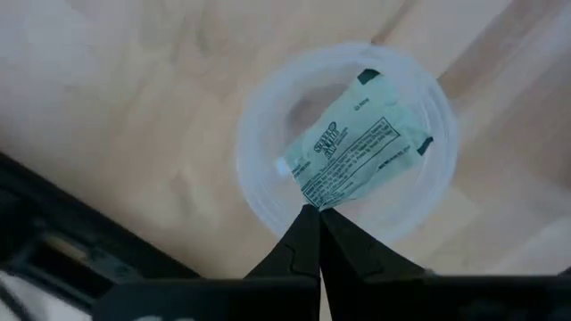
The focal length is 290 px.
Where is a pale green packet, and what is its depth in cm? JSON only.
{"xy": [368, 139], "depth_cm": 10.5}
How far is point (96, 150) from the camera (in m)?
0.214
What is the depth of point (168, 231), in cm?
24.0
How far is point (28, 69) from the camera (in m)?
0.193
